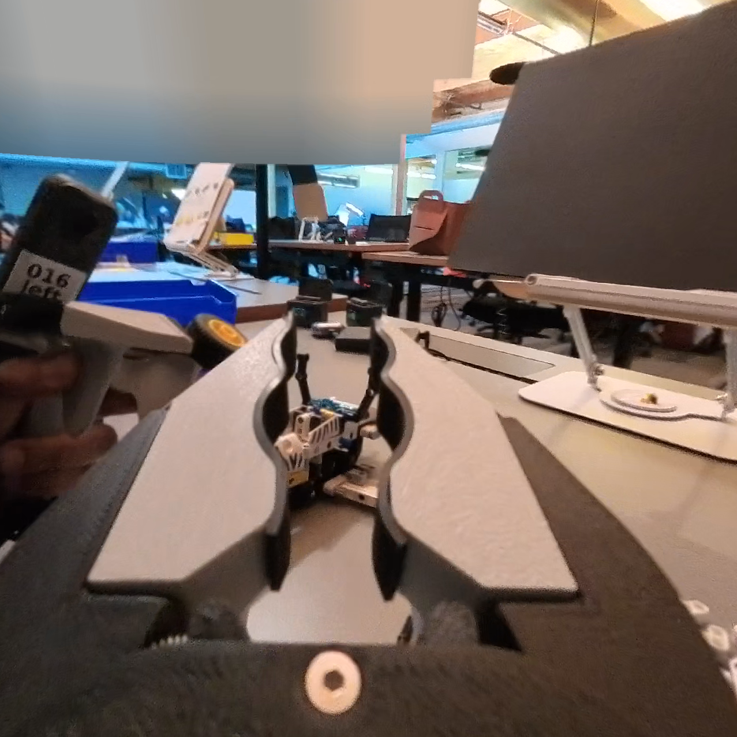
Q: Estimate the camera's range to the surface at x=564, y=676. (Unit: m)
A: 0.05
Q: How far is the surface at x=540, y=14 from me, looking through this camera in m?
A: 3.72
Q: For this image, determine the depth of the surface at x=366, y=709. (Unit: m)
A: 0.05
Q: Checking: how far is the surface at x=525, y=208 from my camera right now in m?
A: 0.56
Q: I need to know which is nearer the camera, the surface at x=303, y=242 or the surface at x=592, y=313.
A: surface at x=592, y=313
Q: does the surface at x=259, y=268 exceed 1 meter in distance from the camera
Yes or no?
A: Yes
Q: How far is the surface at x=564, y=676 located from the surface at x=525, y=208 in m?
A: 0.58
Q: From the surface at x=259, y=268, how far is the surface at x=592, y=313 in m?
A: 1.48
